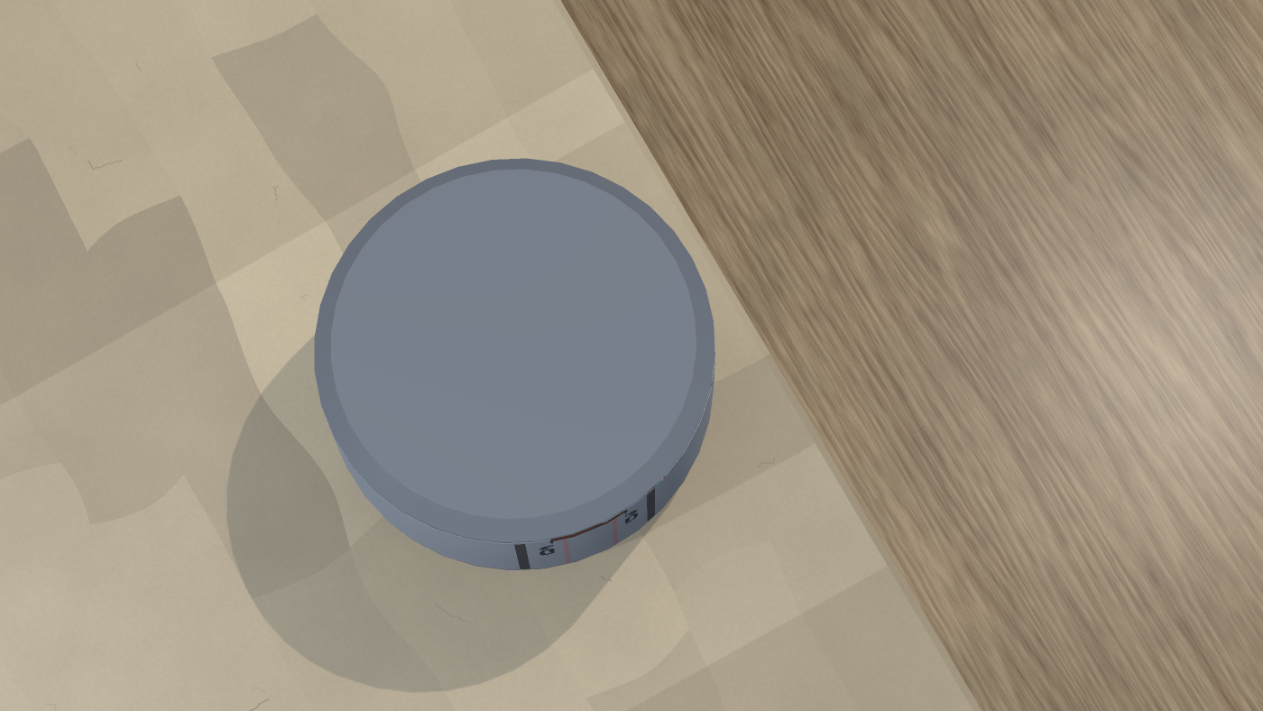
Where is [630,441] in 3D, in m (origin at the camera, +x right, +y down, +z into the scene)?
(0.000, 0.018, 0.572)

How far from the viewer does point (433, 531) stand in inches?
22.65

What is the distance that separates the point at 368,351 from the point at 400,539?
0.05 metres

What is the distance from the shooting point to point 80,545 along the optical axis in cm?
60.3

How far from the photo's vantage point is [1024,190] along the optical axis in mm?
1511

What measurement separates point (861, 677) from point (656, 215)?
0.11 meters

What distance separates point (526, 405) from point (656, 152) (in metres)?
0.95

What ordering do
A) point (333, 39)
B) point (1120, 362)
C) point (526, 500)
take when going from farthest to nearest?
point (1120, 362), point (333, 39), point (526, 500)

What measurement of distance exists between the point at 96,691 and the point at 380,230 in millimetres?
117

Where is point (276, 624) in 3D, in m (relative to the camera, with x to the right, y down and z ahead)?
(-0.077, 0.058, 0.597)

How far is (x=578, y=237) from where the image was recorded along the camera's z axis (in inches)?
23.02

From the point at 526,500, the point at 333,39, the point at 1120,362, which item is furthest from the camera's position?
the point at 1120,362

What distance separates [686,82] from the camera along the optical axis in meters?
1.53

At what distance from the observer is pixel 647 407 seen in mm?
574

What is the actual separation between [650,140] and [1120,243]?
26.4 centimetres

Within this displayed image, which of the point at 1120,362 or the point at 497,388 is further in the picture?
the point at 1120,362

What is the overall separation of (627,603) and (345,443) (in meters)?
0.07

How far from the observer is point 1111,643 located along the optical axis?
1.44 metres

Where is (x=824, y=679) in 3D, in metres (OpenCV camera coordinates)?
(0.041, 0.070, 0.592)

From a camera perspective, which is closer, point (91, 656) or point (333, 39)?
point (91, 656)

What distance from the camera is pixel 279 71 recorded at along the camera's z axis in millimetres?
635

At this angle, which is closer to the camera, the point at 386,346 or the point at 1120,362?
the point at 386,346

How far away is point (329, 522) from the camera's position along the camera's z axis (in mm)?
603
